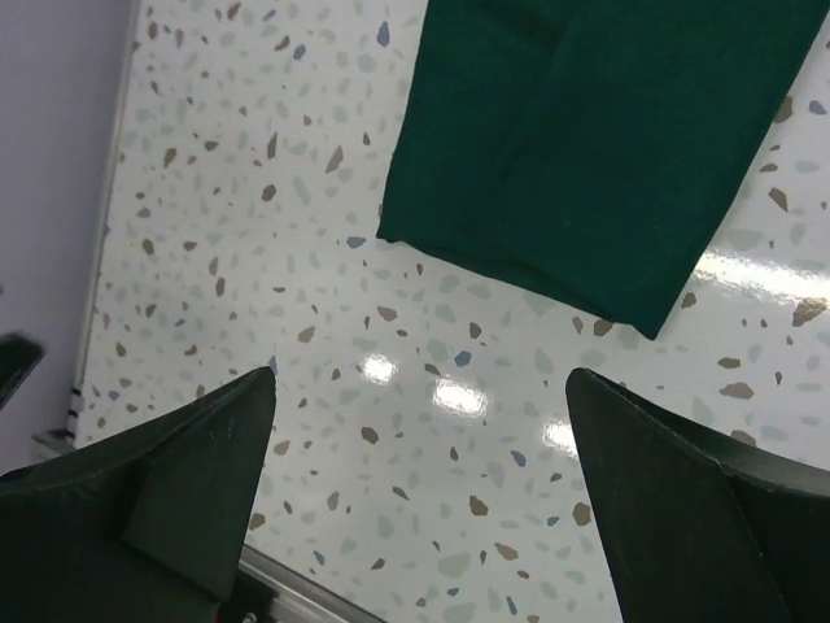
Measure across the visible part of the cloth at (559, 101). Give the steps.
Actual span ≈ 26.1 cm
Edge pixels: (419, 49), (744, 171)
Apparent span = sqrt((744 - 419)^2 + (171 - 49)^2) = 347 px
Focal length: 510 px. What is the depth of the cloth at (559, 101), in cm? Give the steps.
Distance from the camera = focal length * actual span / apparent span = 510 * 26.1 / 347 = 38.4 cm
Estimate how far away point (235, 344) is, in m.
0.529
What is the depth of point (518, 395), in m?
0.422
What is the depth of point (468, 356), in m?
0.436
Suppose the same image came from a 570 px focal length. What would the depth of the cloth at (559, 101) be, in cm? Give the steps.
Distance from the camera = focal length * actual span / apparent span = 570 * 26.1 / 347 = 42.9 cm
